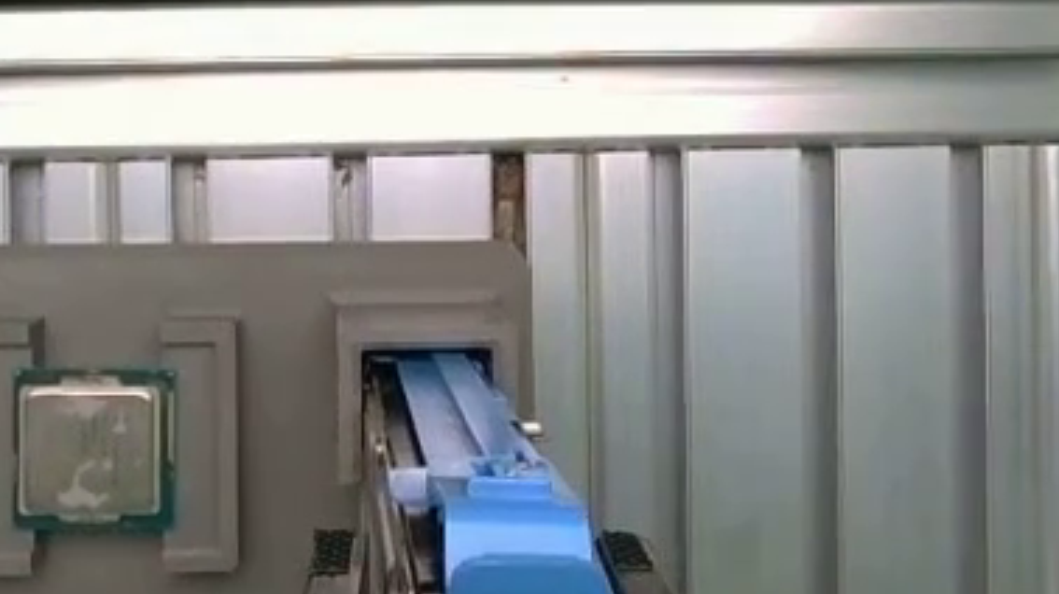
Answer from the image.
Q: Would a depth camera at this viewpoint give the disk a greater depth reading than the square processor chip near (x=96, y=452)?
A: no
Q: After turning this image a quarter turn clockwise, is the disk below or above the square processor chip near (x=96, y=452)?
A: below
Q: If the square processor chip near (x=96, y=452) were nudged toward the picture's centre line, which way would it travel, right or left?
A: right
Q: If a grayscale depth render shows close things white and distant things black, which would be whiter, the disk or the square processor chip near (x=96, y=452)?
A: the disk
